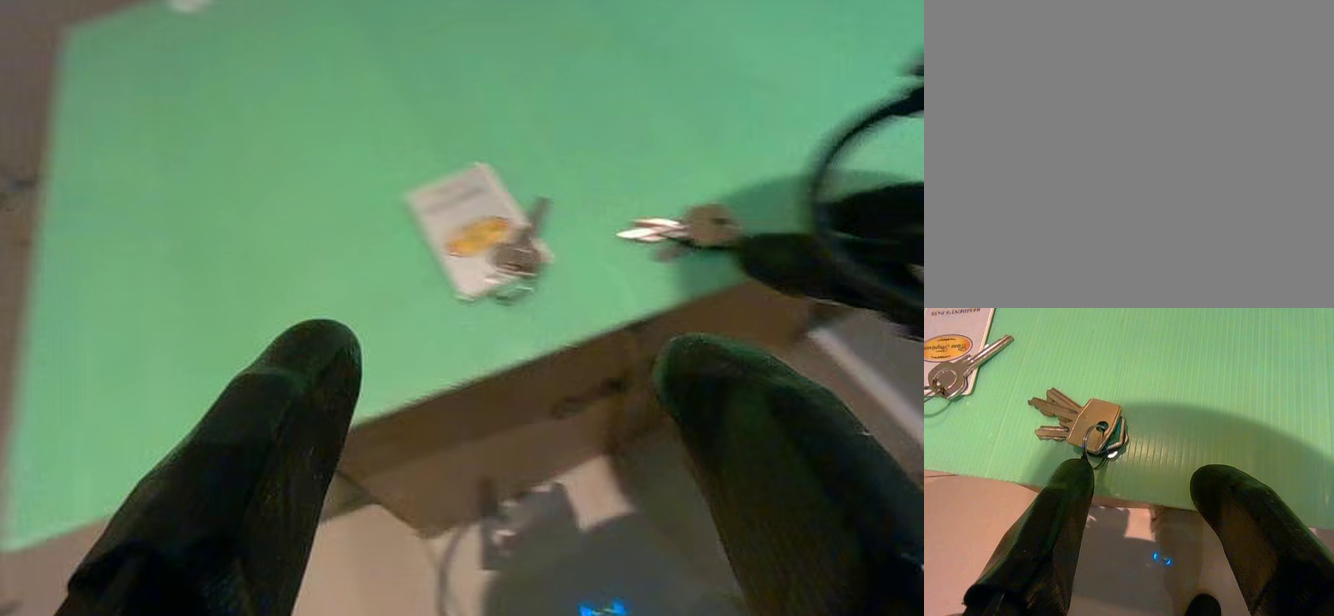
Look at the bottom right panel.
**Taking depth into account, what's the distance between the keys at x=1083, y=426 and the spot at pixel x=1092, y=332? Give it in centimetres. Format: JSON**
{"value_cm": 6.2}

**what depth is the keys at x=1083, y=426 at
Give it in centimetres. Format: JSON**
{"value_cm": 11.5}

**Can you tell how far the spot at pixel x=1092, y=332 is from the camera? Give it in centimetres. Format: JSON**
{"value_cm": 14.3}

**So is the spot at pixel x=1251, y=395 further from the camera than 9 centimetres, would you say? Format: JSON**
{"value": true}

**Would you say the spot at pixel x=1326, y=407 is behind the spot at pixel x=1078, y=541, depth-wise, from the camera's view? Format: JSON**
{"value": true}

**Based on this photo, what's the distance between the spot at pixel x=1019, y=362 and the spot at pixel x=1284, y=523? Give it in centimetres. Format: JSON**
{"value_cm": 14.5}

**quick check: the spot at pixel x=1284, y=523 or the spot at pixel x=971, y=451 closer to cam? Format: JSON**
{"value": "spot at pixel x=1284, y=523"}

